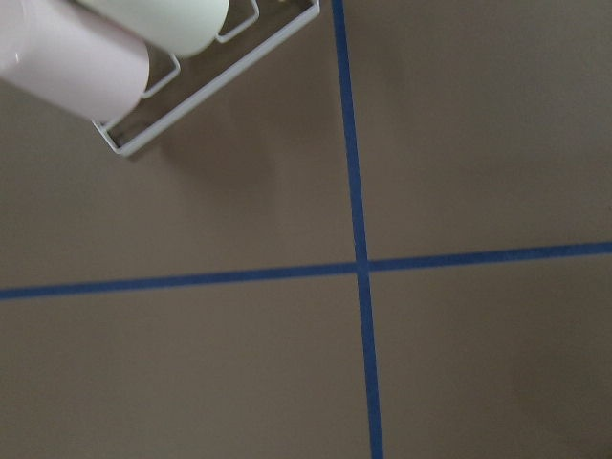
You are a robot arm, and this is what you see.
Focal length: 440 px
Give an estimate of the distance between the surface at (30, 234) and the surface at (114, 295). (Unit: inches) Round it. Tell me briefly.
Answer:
Just about 4 inches.
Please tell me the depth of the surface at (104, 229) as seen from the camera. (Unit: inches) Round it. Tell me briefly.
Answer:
Approximately 16 inches.
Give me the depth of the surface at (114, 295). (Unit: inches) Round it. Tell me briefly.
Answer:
Looks like 15 inches.
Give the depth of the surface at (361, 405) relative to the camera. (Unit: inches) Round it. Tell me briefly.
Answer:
Roughly 14 inches from the viewpoint.
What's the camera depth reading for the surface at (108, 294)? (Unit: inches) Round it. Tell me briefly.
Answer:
15 inches, roughly.
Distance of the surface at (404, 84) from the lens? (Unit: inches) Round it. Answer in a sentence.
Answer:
I'd say 15 inches.
